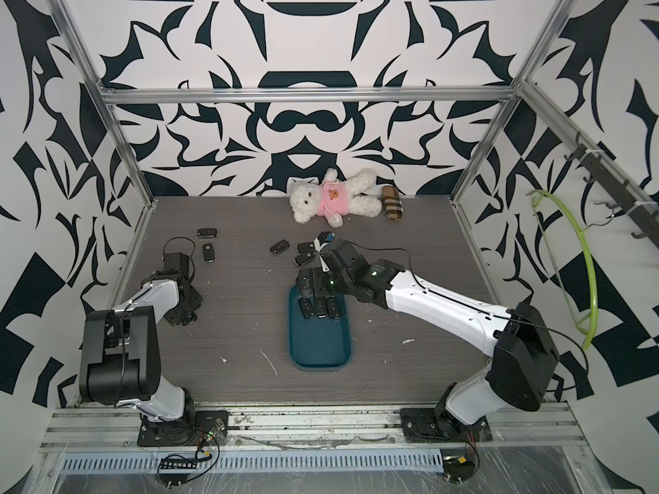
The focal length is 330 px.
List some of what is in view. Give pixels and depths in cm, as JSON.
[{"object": "brown plaid cylinder toy", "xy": [393, 206], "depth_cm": 115.6}, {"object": "black key fob tilted", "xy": [278, 247], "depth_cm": 106.3}, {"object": "teal plastic storage tray", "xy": [323, 344], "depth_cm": 87.5}, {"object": "white teddy bear pink shirt", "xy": [332, 198], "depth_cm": 111.7}]
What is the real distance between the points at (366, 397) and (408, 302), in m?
0.396
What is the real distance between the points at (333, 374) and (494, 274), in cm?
64.1
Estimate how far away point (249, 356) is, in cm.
86.5
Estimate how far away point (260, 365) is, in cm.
85.4
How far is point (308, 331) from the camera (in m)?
0.902
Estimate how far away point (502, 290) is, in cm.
103.3
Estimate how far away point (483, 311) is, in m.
0.478
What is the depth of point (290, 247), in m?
1.079
